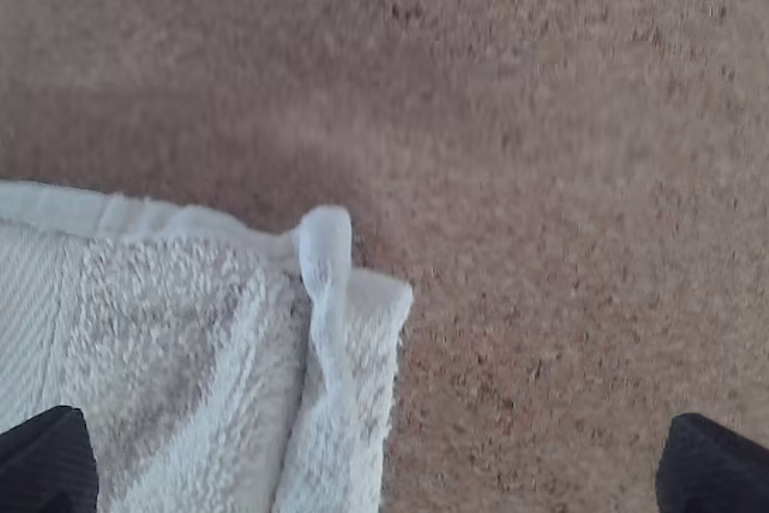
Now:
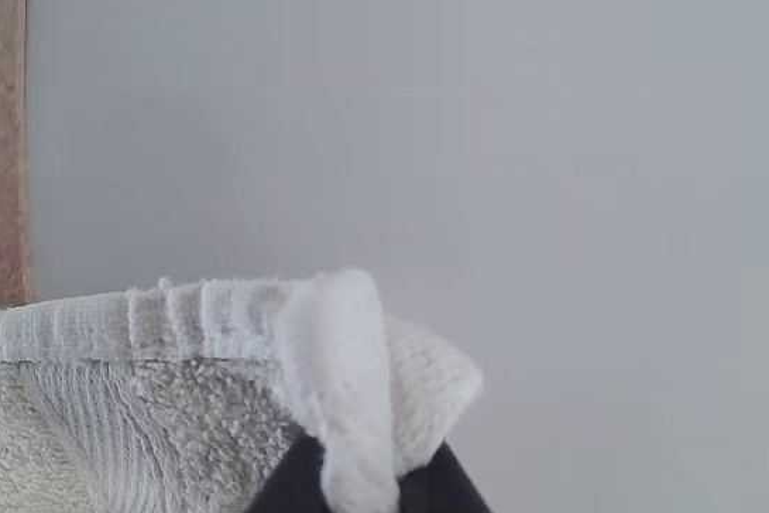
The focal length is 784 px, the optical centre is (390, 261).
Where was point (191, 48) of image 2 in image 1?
out of view
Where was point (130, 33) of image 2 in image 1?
out of view
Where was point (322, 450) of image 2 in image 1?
on the gripper
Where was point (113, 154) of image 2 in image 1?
out of view
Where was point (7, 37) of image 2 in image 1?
out of view
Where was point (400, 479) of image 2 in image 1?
on the gripper
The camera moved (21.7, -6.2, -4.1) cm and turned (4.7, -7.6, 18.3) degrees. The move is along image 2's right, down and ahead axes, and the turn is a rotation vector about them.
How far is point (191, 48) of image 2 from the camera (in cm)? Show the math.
Match in image 1: out of view, so can't triangulate
Depth by eye ≈ 16.3 cm
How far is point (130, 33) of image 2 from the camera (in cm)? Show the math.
Match in image 1: out of view, so can't triangulate
Depth by eye ≈ 16.7 cm
